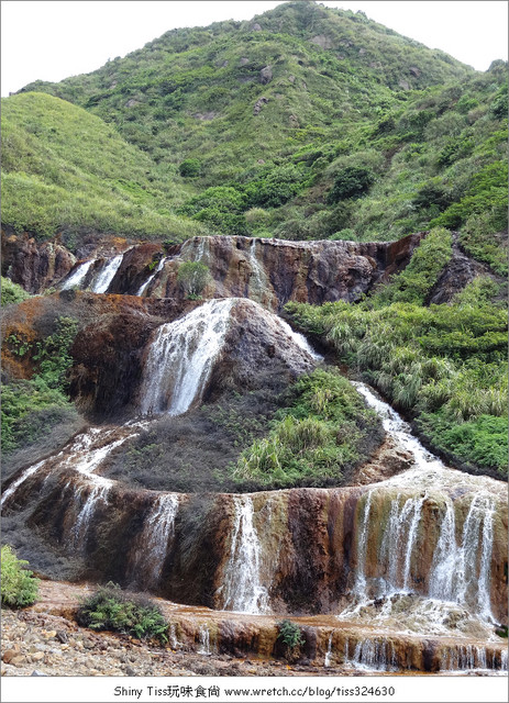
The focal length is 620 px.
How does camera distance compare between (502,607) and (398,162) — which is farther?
(398,162)

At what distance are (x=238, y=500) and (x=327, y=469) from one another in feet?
7.84

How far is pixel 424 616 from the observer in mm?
9906

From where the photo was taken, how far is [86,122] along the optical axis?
5419cm

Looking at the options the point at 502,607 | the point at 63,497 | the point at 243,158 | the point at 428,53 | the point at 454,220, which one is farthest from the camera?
the point at 428,53

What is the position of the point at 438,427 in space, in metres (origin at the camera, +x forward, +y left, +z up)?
(14.55, -4.33, -1.80)

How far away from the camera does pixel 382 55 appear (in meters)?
73.2

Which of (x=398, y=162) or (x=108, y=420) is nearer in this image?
(x=108, y=420)

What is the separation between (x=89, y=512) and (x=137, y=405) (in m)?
5.80

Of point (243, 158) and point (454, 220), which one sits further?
point (243, 158)

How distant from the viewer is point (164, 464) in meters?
14.2

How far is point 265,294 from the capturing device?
2506 centimetres

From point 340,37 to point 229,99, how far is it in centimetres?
2337

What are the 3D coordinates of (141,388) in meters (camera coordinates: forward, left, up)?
(18.52, 3.40, -1.10)

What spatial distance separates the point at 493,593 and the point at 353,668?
293 cm

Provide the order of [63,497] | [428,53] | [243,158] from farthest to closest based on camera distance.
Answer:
1. [428,53]
2. [243,158]
3. [63,497]

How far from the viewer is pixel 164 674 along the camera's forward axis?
7789 millimetres

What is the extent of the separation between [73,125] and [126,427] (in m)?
42.1

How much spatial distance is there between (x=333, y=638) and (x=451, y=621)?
80.2 inches

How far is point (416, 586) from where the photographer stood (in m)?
10.7

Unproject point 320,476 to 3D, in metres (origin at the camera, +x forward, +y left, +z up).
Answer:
(12.90, -1.38, -2.61)

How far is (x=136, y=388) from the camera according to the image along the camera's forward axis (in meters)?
18.6

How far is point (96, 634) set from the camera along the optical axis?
29.0 ft
